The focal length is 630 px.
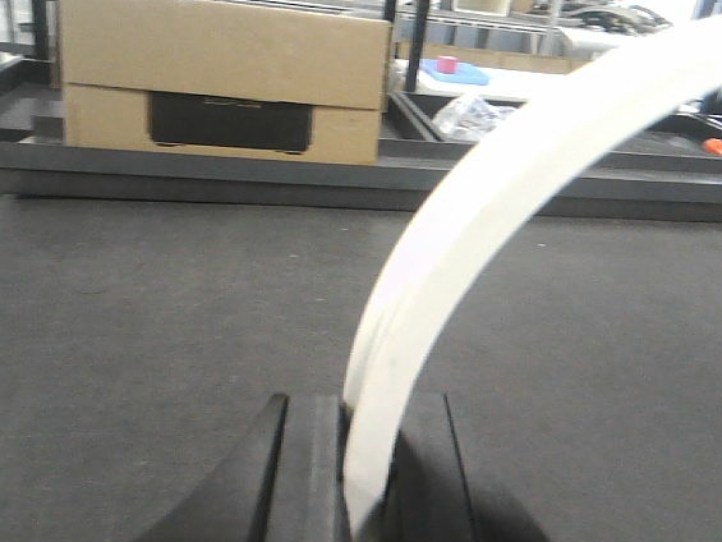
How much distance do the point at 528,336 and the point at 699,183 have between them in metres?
0.59

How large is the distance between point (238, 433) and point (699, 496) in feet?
1.28

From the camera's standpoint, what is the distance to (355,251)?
34.86 inches

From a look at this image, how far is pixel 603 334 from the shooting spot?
0.77 metres

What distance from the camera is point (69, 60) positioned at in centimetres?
89.4

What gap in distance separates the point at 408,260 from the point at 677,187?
1.16m

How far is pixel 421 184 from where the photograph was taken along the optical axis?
1029 mm

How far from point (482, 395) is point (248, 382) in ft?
0.75

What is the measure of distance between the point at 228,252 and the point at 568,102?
0.78 meters

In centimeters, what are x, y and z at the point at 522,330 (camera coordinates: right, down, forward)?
(18.8, 7.0, 75.1)

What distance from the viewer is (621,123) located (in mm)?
84

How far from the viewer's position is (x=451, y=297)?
88 mm

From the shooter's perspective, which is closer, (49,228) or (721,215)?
(49,228)

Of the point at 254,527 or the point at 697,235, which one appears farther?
the point at 697,235

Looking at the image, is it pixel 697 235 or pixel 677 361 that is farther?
pixel 697 235

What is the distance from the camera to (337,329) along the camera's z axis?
0.71 metres

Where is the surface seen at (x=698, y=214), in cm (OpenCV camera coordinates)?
(59.9, -10.2, 114.8)

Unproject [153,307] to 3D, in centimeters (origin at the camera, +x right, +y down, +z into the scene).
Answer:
(-22.8, 4.0, 70.0)

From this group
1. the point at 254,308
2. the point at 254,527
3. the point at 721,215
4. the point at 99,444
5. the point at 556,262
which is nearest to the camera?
the point at 254,527

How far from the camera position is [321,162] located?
98.6 cm

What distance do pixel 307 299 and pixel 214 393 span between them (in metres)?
0.20

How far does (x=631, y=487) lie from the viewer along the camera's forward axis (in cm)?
54.5

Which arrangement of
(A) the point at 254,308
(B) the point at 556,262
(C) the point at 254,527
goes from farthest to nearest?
1. (B) the point at 556,262
2. (A) the point at 254,308
3. (C) the point at 254,527
